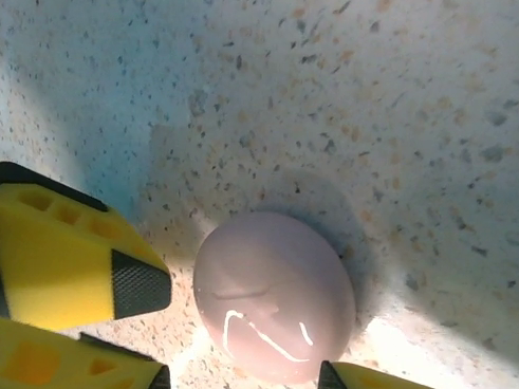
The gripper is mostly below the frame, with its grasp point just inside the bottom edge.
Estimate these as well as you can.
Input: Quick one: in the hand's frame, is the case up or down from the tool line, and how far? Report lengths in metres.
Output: 0.012 m up
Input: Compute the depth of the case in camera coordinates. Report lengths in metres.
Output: 0.104 m
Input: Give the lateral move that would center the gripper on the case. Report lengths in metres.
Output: 0.008 m to the right
